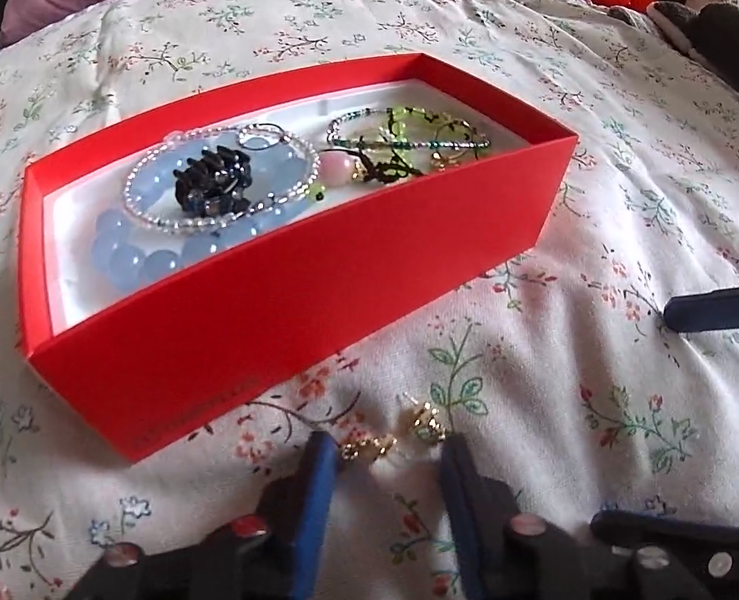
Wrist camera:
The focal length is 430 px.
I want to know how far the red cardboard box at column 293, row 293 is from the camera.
~10.3 centimetres
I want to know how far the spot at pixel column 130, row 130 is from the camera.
~12.7 centimetres
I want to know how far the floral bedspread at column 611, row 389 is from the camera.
~13.2 centimetres
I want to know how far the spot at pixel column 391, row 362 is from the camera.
~13.2 centimetres
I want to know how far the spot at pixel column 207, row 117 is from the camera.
~14.3 centimetres
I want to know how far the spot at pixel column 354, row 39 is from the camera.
~30.3 centimetres
